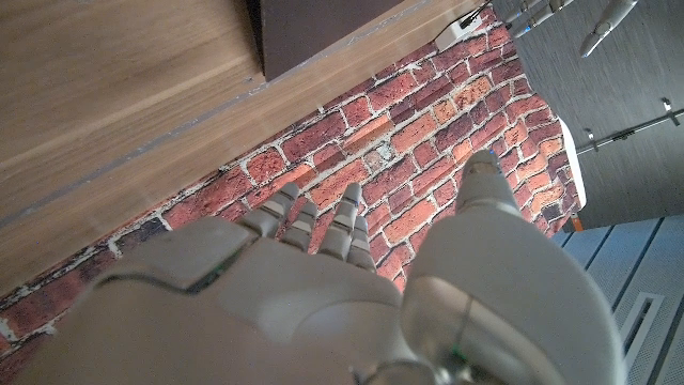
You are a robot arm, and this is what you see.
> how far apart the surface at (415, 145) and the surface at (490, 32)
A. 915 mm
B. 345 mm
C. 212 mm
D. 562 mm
D. 562 mm
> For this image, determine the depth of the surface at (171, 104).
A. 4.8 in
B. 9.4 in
B. 9.4 in
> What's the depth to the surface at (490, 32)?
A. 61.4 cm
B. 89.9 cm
B. 89.9 cm
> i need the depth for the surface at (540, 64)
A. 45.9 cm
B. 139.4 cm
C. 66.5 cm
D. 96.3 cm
B. 139.4 cm
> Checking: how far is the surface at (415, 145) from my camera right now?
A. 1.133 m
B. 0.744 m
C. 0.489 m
B. 0.744 m
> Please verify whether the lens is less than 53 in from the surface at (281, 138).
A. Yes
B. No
A. Yes
